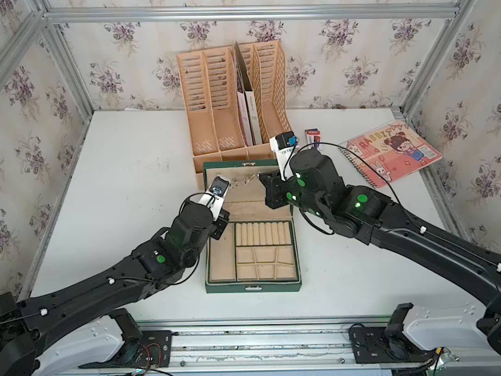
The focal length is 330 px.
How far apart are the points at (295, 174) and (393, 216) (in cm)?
16.1
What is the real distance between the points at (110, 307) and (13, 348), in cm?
13.7
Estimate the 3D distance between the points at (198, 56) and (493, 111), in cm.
83.4
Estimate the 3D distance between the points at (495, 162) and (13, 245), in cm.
127.8
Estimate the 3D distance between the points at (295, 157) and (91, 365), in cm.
63.4
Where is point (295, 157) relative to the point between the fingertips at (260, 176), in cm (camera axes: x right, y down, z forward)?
5.0, -5.2, -17.4
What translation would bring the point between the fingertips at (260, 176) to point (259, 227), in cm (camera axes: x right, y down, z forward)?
0.6, 14.6, 12.7
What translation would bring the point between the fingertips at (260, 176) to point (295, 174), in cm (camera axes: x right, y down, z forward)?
4.5, -2.4, -19.1
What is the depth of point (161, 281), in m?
0.571
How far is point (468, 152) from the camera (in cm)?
98.5
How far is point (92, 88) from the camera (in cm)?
119.5
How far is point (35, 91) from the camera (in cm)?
95.3
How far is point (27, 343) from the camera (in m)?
0.406
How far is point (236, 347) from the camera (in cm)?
76.2
